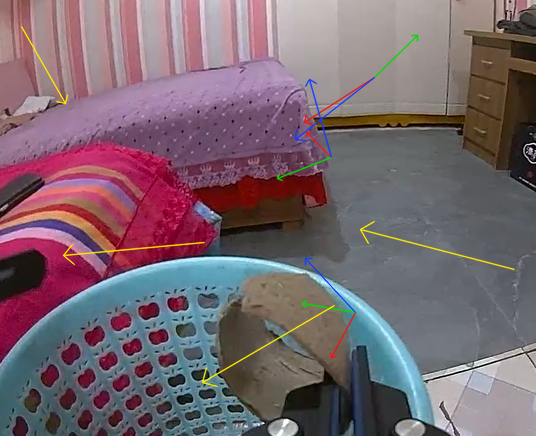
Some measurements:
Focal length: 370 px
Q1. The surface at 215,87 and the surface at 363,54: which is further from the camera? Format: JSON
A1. {"estimate": "surface at 363,54"}

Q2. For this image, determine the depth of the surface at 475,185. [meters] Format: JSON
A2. {"estimate_m": 1.495}

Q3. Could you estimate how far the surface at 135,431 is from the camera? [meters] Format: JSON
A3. {"estimate_m": 0.256}

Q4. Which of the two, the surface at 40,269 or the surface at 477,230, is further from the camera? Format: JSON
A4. {"estimate": "surface at 477,230"}

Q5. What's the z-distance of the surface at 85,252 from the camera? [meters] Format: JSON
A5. {"estimate_m": 0.349}

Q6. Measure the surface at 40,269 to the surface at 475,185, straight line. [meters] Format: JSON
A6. {"estimate_m": 1.715}

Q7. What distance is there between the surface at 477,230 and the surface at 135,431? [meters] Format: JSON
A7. {"estimate_m": 1.245}

